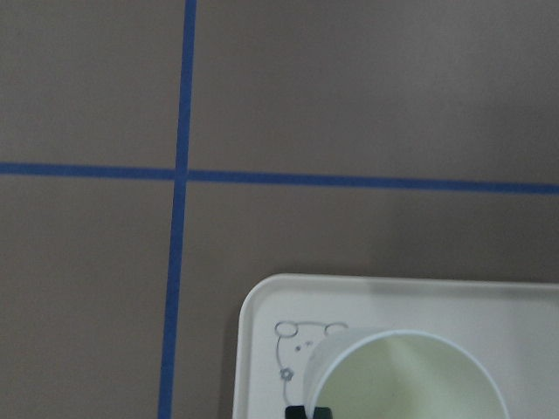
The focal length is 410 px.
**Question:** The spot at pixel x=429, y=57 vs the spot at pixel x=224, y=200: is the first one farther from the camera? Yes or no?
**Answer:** yes

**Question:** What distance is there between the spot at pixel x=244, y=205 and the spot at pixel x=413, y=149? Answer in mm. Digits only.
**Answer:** 164

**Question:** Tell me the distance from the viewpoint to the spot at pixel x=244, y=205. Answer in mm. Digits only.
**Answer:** 343

